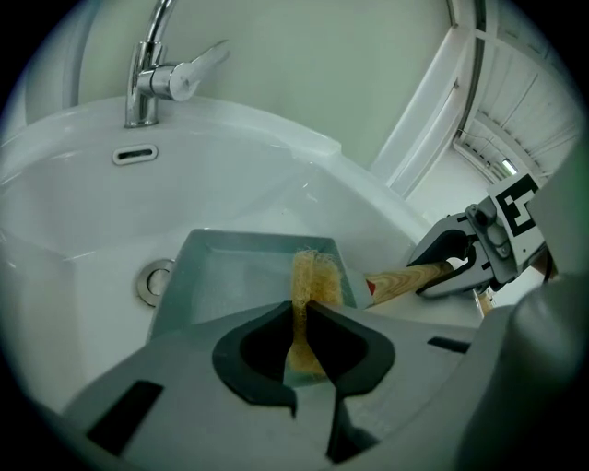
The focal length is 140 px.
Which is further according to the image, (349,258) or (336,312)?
(349,258)

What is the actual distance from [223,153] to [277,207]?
0.147 meters

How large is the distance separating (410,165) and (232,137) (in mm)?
2111

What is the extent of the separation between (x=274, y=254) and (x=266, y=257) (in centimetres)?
1.2

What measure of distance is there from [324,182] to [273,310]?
0.814 feet

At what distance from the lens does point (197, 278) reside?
0.148 metres

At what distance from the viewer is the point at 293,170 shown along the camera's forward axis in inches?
10.23

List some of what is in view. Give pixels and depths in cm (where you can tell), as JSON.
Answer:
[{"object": "drain", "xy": [155, 280]}, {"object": "chrome tap", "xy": [152, 77]}, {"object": "square grey-green pan", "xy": [250, 276], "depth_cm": 17.1}]

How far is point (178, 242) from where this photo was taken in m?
0.169

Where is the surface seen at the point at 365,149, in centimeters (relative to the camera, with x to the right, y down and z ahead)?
(46.9, -56.9, 77.5)

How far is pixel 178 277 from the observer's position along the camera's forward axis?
0.401 feet

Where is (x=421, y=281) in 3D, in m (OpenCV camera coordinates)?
(0.164, 0.060, 0.138)

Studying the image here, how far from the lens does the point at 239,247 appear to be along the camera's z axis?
0.187 meters

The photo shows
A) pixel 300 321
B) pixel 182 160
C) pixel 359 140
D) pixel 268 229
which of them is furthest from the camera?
pixel 359 140

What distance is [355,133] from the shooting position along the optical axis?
1.988 ft

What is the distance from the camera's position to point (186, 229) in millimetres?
180

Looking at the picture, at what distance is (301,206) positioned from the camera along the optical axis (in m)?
0.295

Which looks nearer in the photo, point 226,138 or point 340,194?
point 226,138
